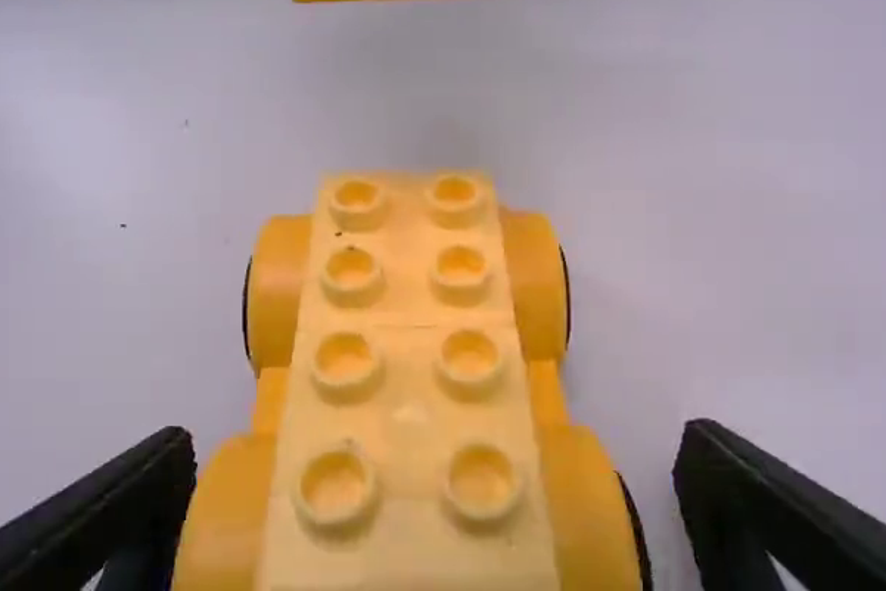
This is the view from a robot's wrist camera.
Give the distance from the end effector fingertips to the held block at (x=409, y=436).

approx. 1.1 inches

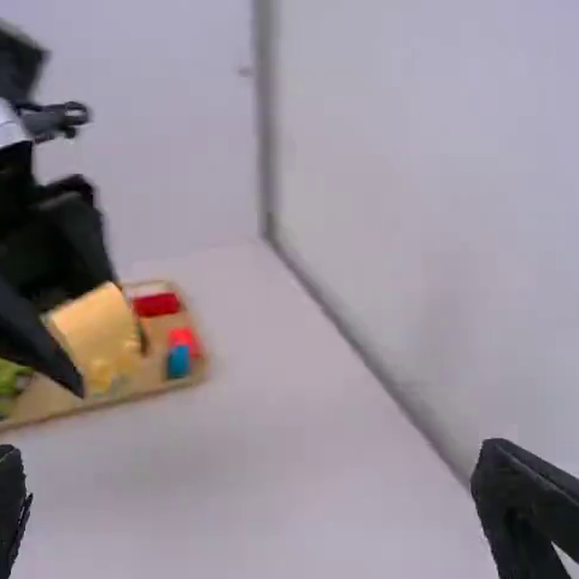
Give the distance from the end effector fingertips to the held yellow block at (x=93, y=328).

approx. 5.6 inches

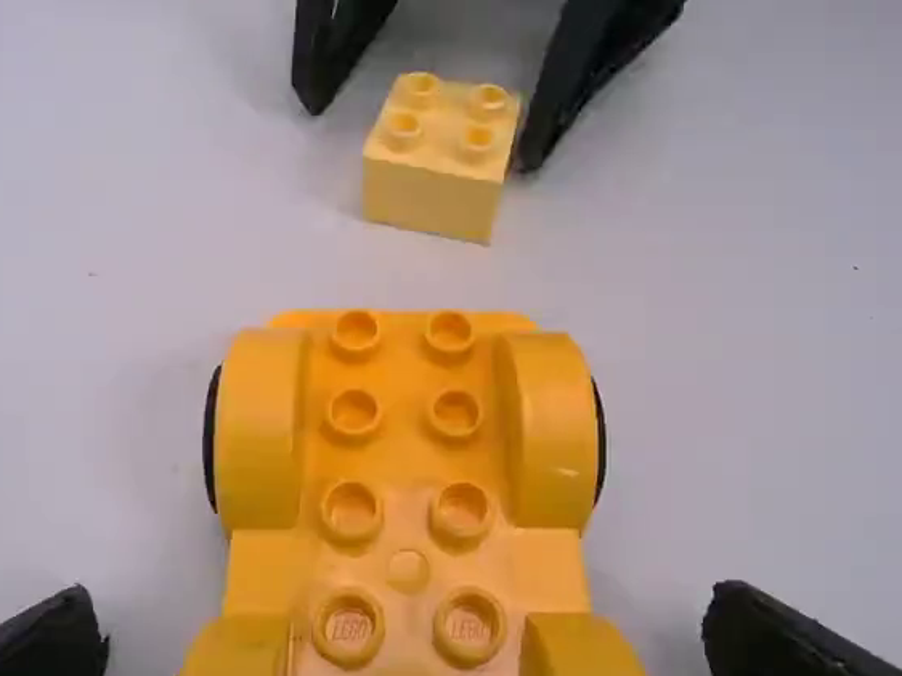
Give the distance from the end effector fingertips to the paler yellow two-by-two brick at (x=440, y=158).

approx. 3.9 inches

